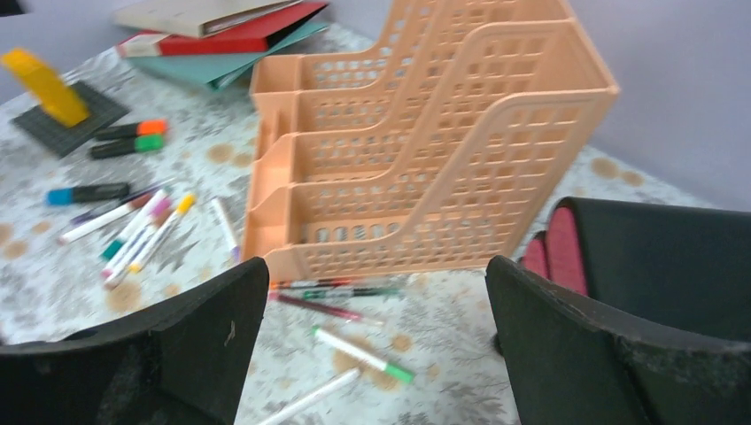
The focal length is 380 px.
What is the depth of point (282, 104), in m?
0.536
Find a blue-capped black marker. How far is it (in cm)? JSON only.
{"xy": [100, 192], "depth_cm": 52.6}
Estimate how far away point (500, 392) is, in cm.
40.3
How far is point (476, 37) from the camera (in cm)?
29.9
